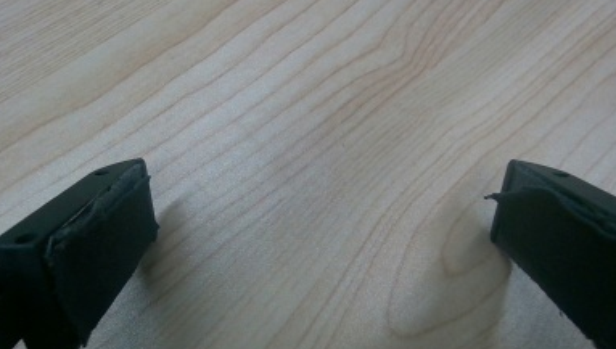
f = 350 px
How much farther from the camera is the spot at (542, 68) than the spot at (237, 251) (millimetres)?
29
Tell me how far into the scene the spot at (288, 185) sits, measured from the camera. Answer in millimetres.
101
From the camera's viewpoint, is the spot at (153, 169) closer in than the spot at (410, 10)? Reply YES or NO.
YES
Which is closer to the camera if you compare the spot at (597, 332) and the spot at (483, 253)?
spot at (597, 332)
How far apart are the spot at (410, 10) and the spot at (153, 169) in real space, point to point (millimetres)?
107
